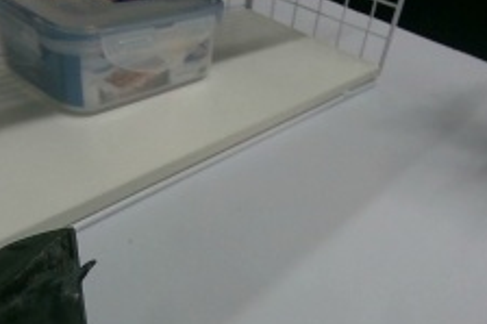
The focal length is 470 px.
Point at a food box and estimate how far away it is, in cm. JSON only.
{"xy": [101, 38], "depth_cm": 24.3}
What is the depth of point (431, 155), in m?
0.33
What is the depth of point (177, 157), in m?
0.26
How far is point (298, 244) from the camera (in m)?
0.24
